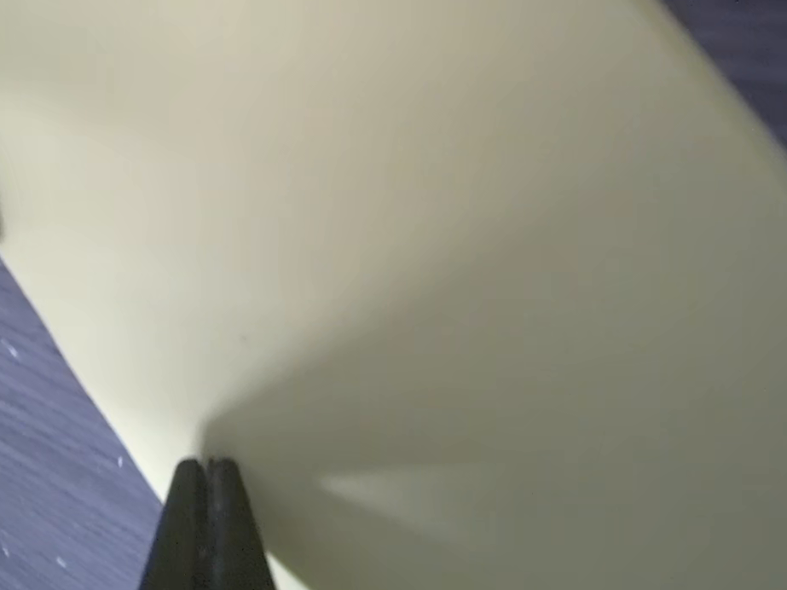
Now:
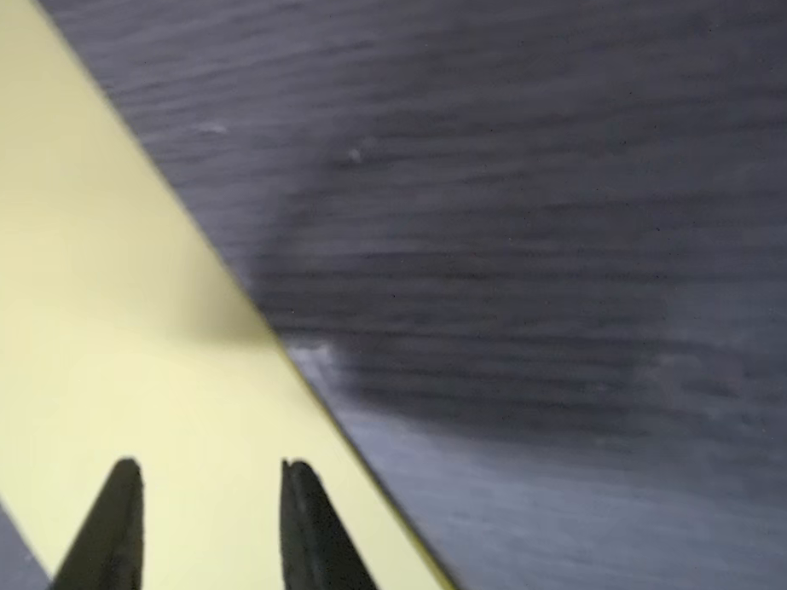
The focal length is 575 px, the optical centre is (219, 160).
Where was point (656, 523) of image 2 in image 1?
out of view
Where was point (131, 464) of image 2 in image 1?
moved
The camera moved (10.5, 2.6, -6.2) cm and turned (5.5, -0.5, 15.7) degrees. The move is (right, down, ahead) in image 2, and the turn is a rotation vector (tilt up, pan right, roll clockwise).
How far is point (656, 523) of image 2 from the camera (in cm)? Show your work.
In image 1: out of view, so can't triangulate
Estimated depth ≈ 8.8 cm
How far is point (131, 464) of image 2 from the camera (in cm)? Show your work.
In image 1: it moved, so can't triangulate
Estimated depth ≈ 9.7 cm
